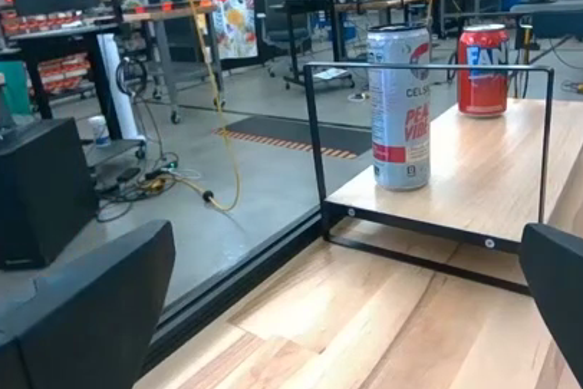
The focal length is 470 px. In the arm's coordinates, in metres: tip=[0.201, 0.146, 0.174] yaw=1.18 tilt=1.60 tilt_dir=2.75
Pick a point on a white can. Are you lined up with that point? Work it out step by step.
White can: at (399, 42)
Going straight down, the gripper lands: below the picture
Gap right in the picture ~ 0.072 m
Gap up in the picture ~ 0.324 m
Picture right, in the arm's axes = (cos(yaw), sin(yaw)) = (cos(1.18), sin(1.18)) = (0.381, 0.925)
Picture up, in the arm's axes = (-sin(yaw), cos(yaw)) = (-0.925, 0.381)
Move = gap right * picture right + gap up * picture up = 0.072 * (0.381, 0.925) + 0.324 * (-0.925, 0.381) = (-0.272, 0.190) m
Target = tip + move = (0.201, 0.146) + (-0.272, 0.190) = (-0.071, 0.336) m
Distance to move = sqrt((-0.272)**2 + 0.190**2) = 0.332 m
Lined up (within 0.02 m)? 0.332 >= 0.02, so no
